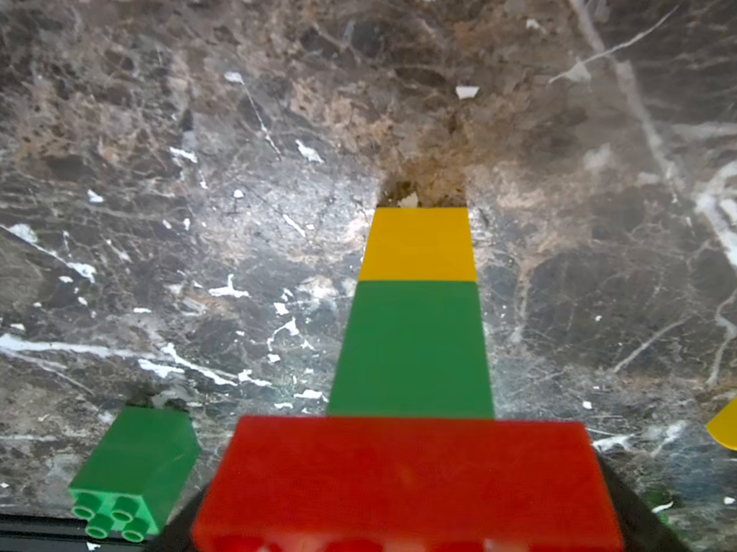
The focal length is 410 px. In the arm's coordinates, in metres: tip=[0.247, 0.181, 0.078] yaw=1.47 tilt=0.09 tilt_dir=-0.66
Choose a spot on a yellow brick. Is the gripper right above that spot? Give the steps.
Yellow brick: at (419, 240)
Going straight down, the gripper lands at: (427, 280)
Gap right in the image ≈ -0.002 m
Gap up in the image ≈ 0.030 m
Image right, in the arm's axes = (cos(yaw), sin(yaw)) = (cos(1.47), sin(1.47)) = (0.101, 0.995)
Image up, in the arm's axes = (-sin(yaw), cos(yaw)) = (-0.995, 0.101)
Move = gap right * image right + gap up * image up = -0.002 * (0.101, 0.995) + 0.030 * (-0.995, 0.101) = (-0.030, 0.001) m
Goal = tip + move = (0.247, 0.181) + (-0.030, 0.001) = (0.217, 0.182) m
Distance to move = sqrt((-0.030)^2 + 0.001^2) = 0.030 m
Lined up (within 0.02 m)? 0.030 >= 0.02, so no
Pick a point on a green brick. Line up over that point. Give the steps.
Green brick: at (411, 370)
Going straight down, the gripper lands at: (427, 280)
Gap right in the image ≈ -0.002 m
Gap up in the image ≈ 0.027 m (measured in the arm's xy plane; from this camera angle, the point appears below the landing spot)
Image right, in the arm's axes = (cos(yaw), sin(yaw)) = (cos(1.47), sin(1.47)) = (0.101, 0.995)
Image up, in the arm's axes = (-sin(yaw), cos(yaw)) = (-0.995, 0.101)
Move = gap right * image right + gap up * image up = -0.002 * (0.101, 0.995) + 0.027 * (-0.995, 0.101) = (-0.027, 0.001) m
Goal = tip + move = (0.247, 0.181) + (-0.027, 0.001) = (0.220, 0.182) m
Distance to move = sqrt((-0.027)^2 + 0.001^2) = 0.027 m
Lined up to begin with (within 0.02 m)? 0.027 >= 0.02, so no
